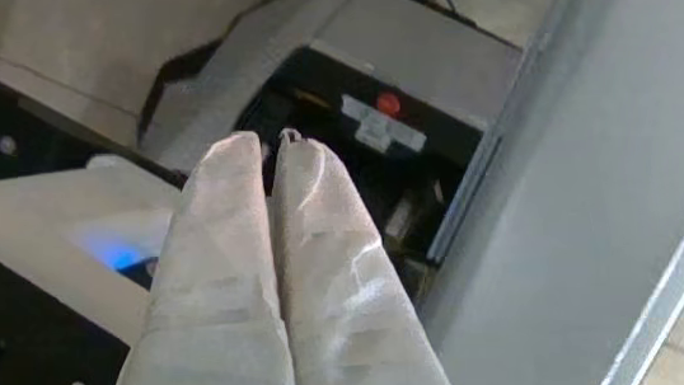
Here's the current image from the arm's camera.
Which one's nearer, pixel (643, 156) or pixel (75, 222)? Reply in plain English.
Comparing pixel (643, 156) and pixel (75, 222), the smaller distance from the camera belongs to pixel (643, 156).
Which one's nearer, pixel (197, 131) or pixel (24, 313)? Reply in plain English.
Comparing pixel (197, 131) and pixel (24, 313), the smaller distance from the camera belongs to pixel (24, 313).
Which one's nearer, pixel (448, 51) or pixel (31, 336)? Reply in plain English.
Comparing pixel (448, 51) and pixel (31, 336), the smaller distance from the camera belongs to pixel (31, 336).
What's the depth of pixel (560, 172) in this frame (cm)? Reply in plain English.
Measured from the camera, pixel (560, 172) is 13.7 cm away.
